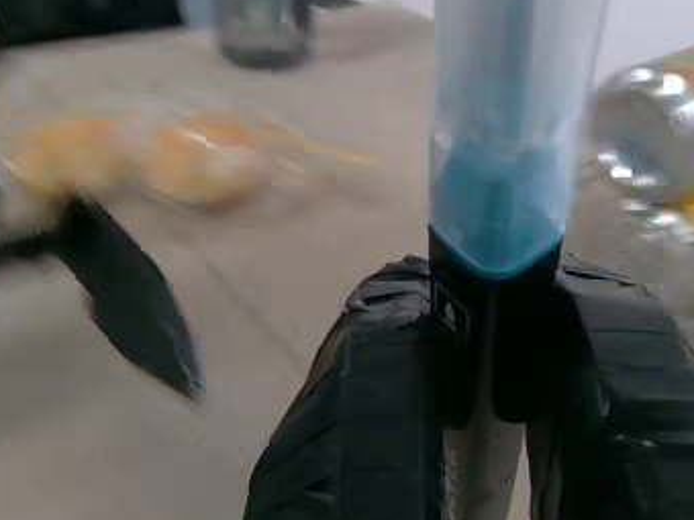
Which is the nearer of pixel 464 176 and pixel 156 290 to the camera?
pixel 464 176

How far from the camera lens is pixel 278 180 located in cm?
48.8

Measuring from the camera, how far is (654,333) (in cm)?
7.3

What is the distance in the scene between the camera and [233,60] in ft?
2.306

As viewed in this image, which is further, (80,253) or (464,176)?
(80,253)

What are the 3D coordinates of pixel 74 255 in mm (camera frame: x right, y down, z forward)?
(-76, -1, 231)

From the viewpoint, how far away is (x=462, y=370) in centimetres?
7.9

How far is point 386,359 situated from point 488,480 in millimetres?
24

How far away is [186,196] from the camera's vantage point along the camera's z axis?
0.461 meters

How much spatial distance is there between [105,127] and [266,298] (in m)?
0.166

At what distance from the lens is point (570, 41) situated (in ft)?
0.215

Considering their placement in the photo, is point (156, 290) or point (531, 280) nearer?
point (531, 280)

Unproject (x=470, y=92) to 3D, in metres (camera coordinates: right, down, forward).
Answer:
(0.011, -0.014, 0.068)

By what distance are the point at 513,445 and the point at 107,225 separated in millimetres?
172

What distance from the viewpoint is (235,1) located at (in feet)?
2.160

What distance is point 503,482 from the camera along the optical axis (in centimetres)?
9.1

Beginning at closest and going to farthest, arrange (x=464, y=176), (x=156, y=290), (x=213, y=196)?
(x=464, y=176) < (x=156, y=290) < (x=213, y=196)

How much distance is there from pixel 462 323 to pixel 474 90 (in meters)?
0.022

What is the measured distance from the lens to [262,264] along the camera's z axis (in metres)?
0.439

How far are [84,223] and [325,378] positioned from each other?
0.175 m

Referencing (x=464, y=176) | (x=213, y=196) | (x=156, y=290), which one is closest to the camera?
(x=464, y=176)

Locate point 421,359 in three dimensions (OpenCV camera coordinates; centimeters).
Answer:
(0.7, 0.9, 7.5)
